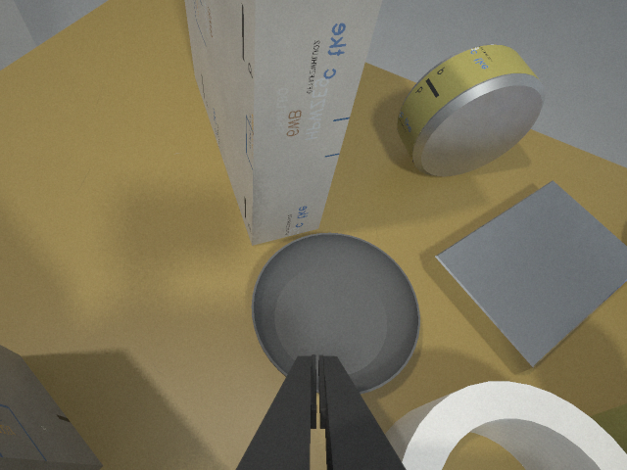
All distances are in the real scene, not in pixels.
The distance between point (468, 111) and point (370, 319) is 129 mm.
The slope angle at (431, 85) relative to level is 55°.
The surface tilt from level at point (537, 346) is 0°.
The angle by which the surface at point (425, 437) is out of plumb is 90°.
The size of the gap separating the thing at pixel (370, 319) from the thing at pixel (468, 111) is 71 mm.
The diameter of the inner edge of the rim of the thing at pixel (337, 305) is 83 mm.
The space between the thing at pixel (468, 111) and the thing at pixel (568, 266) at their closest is 33 mm.
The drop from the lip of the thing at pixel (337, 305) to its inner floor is 17 mm.
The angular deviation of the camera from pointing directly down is 32°.
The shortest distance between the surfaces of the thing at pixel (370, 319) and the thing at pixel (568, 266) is 26 mm.
